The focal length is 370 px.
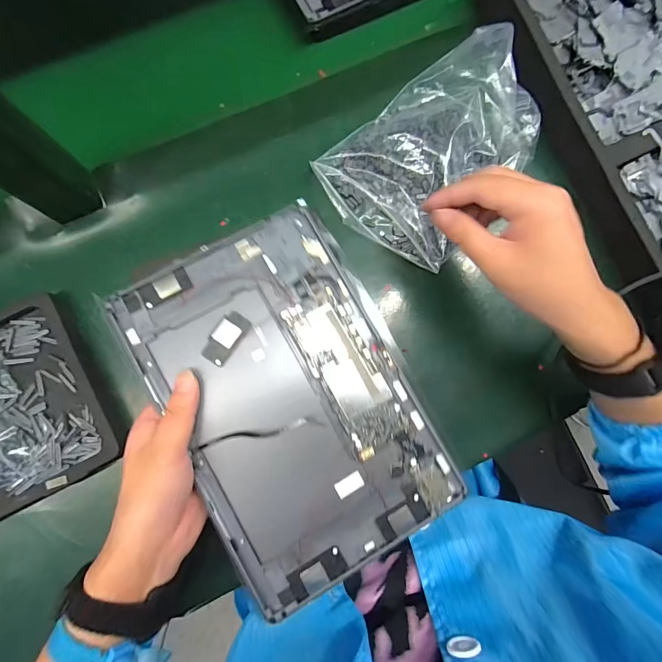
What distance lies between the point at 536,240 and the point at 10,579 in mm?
479

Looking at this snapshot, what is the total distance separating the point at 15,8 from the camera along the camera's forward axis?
1.343ft

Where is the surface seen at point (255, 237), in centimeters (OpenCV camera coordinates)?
(-5.9, -7.2, 28.9)

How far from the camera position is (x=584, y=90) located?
1.137 feet

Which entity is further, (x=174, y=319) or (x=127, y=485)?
(x=174, y=319)

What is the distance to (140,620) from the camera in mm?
260

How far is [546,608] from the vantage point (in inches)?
9.40

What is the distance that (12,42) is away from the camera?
1.381ft

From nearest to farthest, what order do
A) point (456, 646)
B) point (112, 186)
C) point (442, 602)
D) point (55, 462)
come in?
point (456, 646)
point (442, 602)
point (55, 462)
point (112, 186)

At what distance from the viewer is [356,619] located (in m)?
0.269

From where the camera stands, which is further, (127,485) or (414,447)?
(414,447)

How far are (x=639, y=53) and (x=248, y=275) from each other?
404mm

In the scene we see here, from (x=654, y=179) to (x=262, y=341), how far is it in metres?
0.382

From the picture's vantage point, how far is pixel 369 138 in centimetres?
35.0

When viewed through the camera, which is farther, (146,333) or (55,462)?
(55,462)

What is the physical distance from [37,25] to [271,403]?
20.68 inches

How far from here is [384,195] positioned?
346 millimetres

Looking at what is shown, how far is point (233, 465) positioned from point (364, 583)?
0.500 feet

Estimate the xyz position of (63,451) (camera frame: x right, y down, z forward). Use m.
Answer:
(-0.221, 0.099, 0.307)

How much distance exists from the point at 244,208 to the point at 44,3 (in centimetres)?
36.4

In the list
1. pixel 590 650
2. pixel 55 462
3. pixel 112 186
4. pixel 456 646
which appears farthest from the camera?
pixel 112 186

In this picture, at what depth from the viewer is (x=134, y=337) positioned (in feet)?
0.899

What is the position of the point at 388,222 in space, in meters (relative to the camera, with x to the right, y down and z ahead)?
(0.055, -0.102, 0.351)
